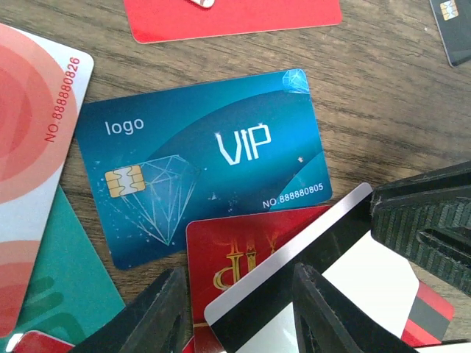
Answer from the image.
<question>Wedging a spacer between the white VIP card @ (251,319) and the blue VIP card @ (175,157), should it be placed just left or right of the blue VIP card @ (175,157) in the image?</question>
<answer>right</answer>
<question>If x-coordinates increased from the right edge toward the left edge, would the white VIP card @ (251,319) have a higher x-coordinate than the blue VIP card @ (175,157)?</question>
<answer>no</answer>
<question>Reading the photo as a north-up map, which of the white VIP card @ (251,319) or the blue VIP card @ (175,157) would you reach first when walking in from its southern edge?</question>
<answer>the white VIP card</answer>
